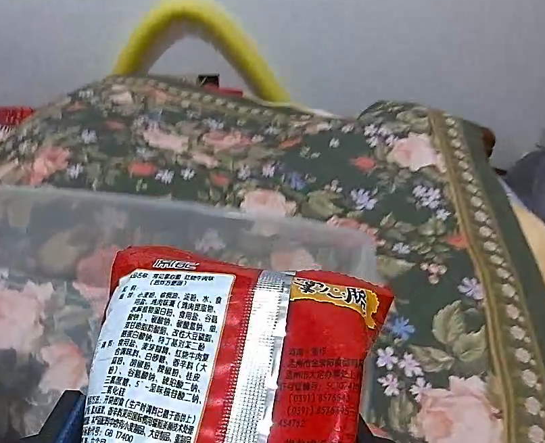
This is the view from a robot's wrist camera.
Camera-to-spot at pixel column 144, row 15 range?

45.3 inches

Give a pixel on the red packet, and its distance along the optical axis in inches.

column 235, row 424, 3.4 inches

